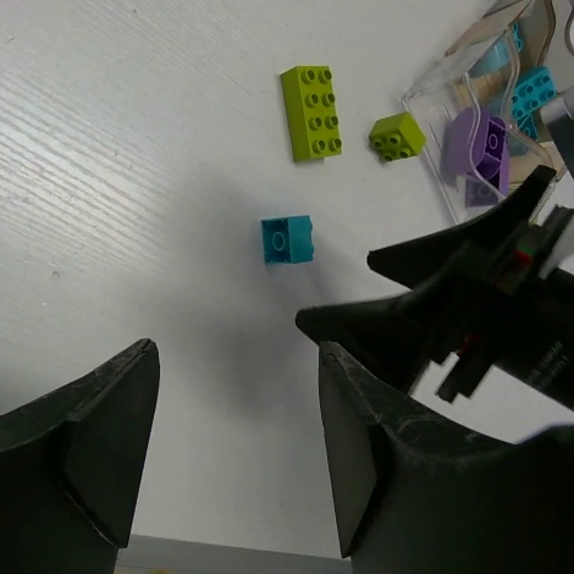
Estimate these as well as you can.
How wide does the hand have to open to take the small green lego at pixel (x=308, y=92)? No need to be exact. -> Somewhere near 35 millimeters.
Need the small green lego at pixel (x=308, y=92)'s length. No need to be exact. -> I make the small green lego at pixel (x=308, y=92) about 62 millimeters.
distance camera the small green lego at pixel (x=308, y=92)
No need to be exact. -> It's about 336 millimeters away.
